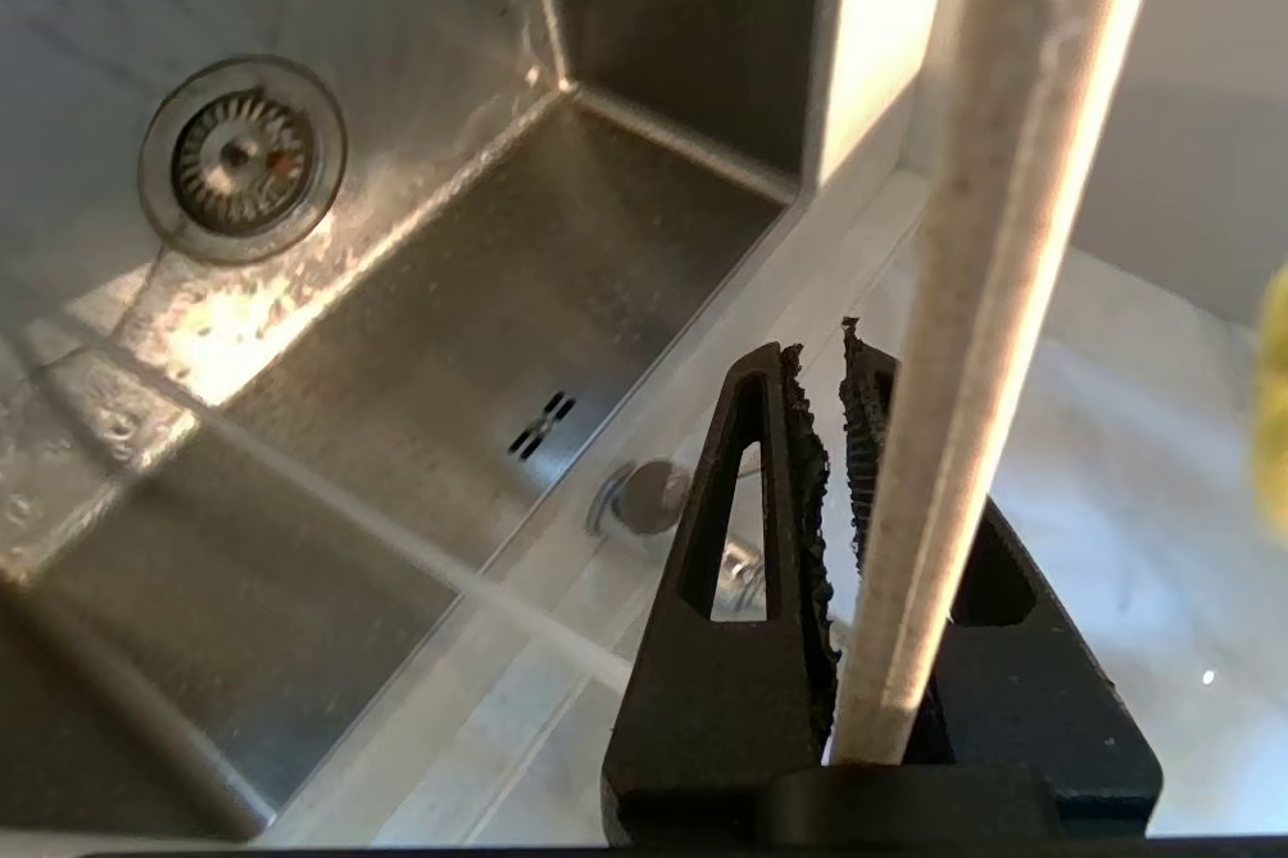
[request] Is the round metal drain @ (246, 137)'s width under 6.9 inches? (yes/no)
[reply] yes
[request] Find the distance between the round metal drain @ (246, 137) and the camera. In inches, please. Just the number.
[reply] 17.1
